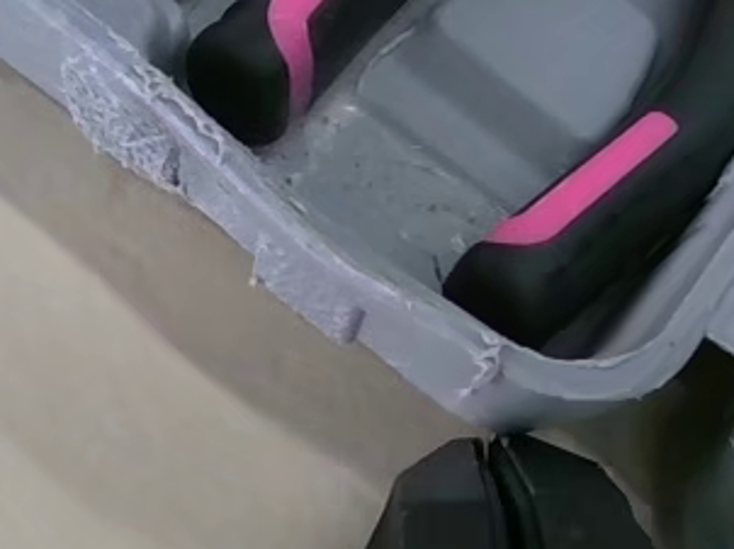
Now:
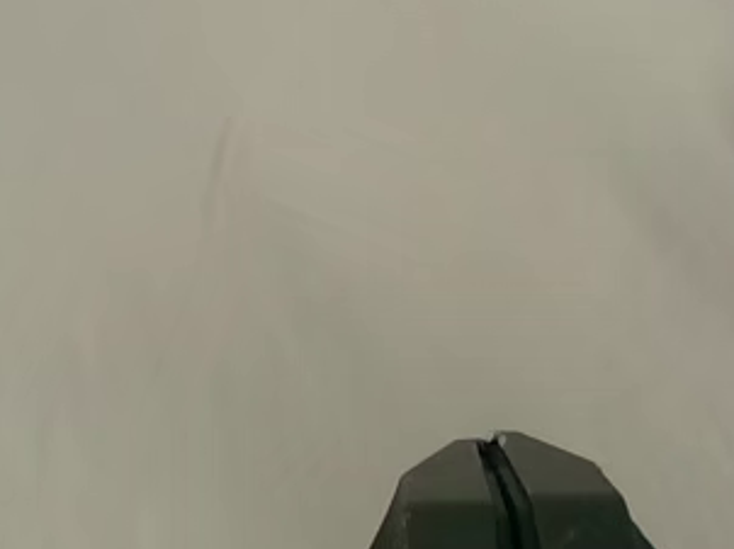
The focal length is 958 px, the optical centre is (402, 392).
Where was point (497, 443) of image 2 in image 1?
on the gripper
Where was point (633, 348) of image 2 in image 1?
out of view
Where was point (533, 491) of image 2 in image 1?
on the gripper
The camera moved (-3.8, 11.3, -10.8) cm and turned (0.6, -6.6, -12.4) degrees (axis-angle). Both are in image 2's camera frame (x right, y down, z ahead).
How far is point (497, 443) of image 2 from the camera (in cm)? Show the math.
Same point in image 1: it moves with the camera, so can't triangulate
Depth ~ 9.3 cm
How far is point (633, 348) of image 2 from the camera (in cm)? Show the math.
Same point in image 1: out of view, so can't triangulate
Depth ~ 16.7 cm
